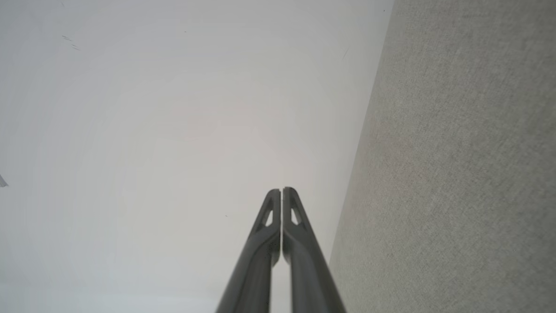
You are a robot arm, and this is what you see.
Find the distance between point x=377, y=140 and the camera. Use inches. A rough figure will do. That's 13 inches.
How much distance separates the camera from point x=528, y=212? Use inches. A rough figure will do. 5 inches or so.
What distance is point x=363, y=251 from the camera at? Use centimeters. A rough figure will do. Depth: 36 centimeters.
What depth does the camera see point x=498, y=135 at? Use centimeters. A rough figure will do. 14 centimeters, roughly.
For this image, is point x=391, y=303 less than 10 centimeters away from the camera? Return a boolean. false
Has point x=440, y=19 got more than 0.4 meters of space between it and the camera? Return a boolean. false
